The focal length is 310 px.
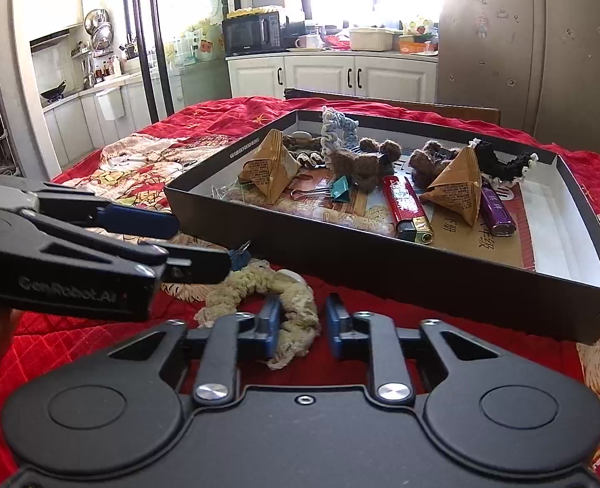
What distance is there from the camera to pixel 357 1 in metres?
1.567

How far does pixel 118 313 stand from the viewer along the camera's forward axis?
0.095 meters

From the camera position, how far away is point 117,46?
2.635 meters

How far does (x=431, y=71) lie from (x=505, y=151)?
4.451ft

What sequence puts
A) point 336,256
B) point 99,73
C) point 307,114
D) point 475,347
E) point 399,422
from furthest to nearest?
point 99,73
point 307,114
point 336,256
point 475,347
point 399,422

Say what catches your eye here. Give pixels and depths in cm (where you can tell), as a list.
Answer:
- red lighter (406,208): 21.0 cm
- black shallow box (389,272): 15.8 cm
- cream crocheted scrunchie (265,288)
- purple lighter (497,214): 19.5 cm

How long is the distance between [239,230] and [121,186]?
0.730 ft

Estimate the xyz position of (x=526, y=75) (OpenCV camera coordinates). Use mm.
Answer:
(871, -632, 813)

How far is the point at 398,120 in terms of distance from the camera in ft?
1.013

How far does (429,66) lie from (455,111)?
1.076 meters

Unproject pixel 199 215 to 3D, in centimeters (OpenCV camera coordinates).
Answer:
(-7.2, -2.0, 21.1)

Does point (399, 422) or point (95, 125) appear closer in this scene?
point (399, 422)

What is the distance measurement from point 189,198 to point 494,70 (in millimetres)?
1234

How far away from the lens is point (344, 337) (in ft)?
0.318

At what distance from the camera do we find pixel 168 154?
382 millimetres

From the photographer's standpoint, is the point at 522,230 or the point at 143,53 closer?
the point at 522,230

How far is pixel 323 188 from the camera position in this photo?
0.264 meters

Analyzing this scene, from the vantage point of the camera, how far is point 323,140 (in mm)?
256
